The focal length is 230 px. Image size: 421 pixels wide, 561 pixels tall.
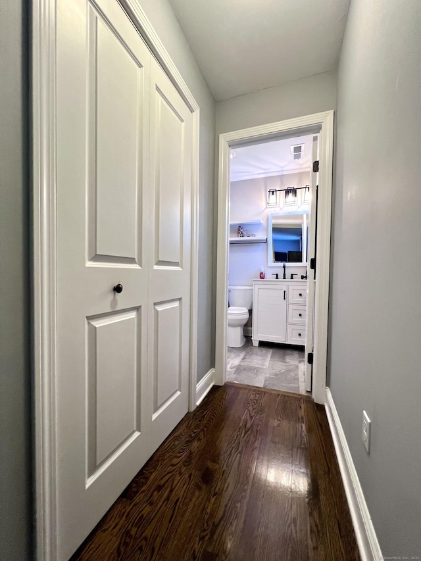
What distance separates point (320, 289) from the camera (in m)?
1.70

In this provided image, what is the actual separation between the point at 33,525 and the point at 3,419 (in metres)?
0.34

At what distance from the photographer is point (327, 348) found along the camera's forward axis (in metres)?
1.70

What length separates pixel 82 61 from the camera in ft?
2.45

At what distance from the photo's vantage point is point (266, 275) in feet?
11.7

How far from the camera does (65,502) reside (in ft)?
2.33

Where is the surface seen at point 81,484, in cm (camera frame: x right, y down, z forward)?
(-43, 68, 77)

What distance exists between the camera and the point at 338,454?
1.16 metres

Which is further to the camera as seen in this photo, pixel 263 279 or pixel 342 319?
pixel 263 279

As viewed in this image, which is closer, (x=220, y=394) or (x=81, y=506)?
(x=81, y=506)

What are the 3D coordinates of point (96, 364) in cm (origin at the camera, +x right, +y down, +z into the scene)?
(-41, 30, 84)

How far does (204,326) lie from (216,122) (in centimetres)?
172

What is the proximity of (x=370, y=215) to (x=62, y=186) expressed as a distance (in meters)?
1.06

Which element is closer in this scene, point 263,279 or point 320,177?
point 320,177

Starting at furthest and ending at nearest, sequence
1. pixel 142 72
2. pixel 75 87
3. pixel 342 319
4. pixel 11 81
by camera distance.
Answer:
1. pixel 342 319
2. pixel 142 72
3. pixel 75 87
4. pixel 11 81

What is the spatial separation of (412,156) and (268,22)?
144 cm

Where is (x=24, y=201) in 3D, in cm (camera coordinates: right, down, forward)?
(-49, -21, 61)

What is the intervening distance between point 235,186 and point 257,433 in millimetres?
3407

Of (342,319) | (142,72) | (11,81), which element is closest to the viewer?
(11,81)

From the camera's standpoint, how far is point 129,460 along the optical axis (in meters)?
1.01

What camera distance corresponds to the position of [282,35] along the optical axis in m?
1.42

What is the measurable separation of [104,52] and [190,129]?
0.76 metres

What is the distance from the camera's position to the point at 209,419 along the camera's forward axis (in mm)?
1489
